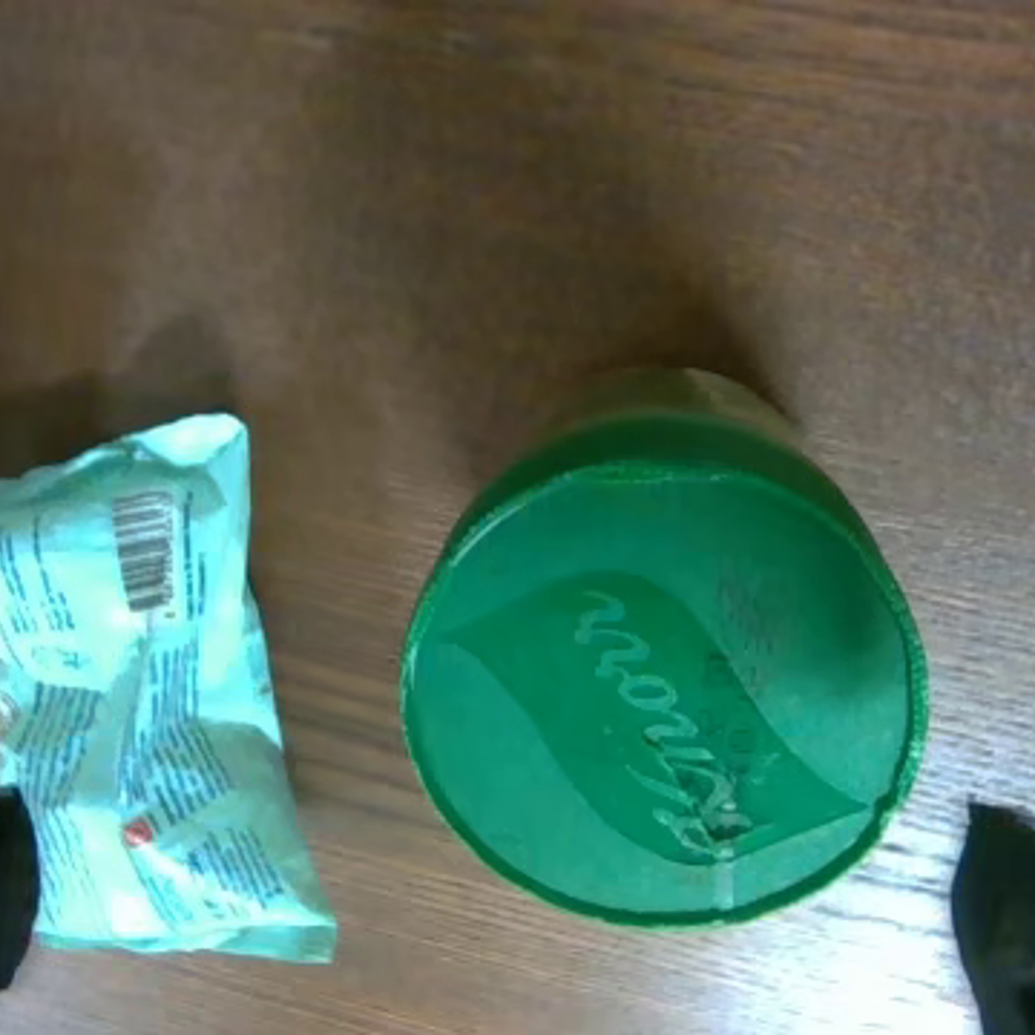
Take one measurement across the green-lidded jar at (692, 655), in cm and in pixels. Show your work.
Physical size ≈ 6.7 cm
Opposite edges: (482, 855), (850, 507)
Apparent size = √((850 − 482)² + (855 − 507)²) = 506 px
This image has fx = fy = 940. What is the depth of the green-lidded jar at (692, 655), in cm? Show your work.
Distance = focal length × physical size ÷ apparent size = 940 × 6.7 ÷ 506 = 12.4 cm
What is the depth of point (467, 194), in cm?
18.6
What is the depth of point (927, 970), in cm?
21.6
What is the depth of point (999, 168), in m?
0.169
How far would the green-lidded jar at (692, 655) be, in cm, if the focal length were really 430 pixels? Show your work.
Distance = focal length × physical size ÷ apparent size = 430 × 6.7 ÷ 506 = 5.7 cm
